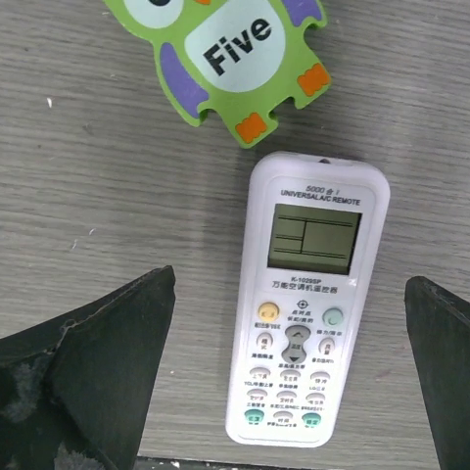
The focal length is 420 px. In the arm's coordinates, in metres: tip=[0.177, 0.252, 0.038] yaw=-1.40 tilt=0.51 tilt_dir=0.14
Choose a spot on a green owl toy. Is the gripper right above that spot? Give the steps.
Green owl toy: at (237, 63)
Where the gripper would land: (287, 274)
Offset right in the image ≈ -0.015 m
Offset up in the image ≈ 0.073 m
Image right, in the arm's axes = (cos(yaw), sin(yaw)) = (cos(-1.40), sin(-1.40)) = (0.170, -0.985)
Image up, in the arm's axes = (-sin(yaw), cos(yaw)) = (0.985, 0.170)
Move = offset right × image right + offset up × image up = -0.015 × (0.170, -0.985) + 0.073 × (0.985, 0.170) = (0.069, 0.027) m
Target = tip + move = (0.177, 0.252) + (0.069, 0.027) = (0.246, 0.279) m
Distance to move = √(0.069² + 0.027²) = 0.074 m
Lined up (within 0.02 m)? 0.074 ≥ 0.02, so no
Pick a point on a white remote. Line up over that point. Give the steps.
White remote: at (318, 198)
Where the gripper would land: (287, 274)
Offset right in the image ≈ 0.010 m
Offset up in the image ≈ 0.030 m
Image right, in the arm's axes = (cos(yaw), sin(yaw)) = (cos(-1.40), sin(-1.40)) = (0.170, -0.985)
Image up, in the arm's axes = (-sin(yaw), cos(yaw)) = (0.985, 0.170)
Move = offset right × image right + offset up × image up = 0.010 × (0.170, -0.985) + 0.030 × (0.985, 0.170) = (0.031, -0.005) m
Target = tip + move = (0.177, 0.252) + (0.031, -0.005) = (0.208, 0.247) m
Distance to move = √(0.031² + (-0.005)²) = 0.031 m
Lined up before moving (within 0.02 m)? 0.031 ≥ 0.02, so no
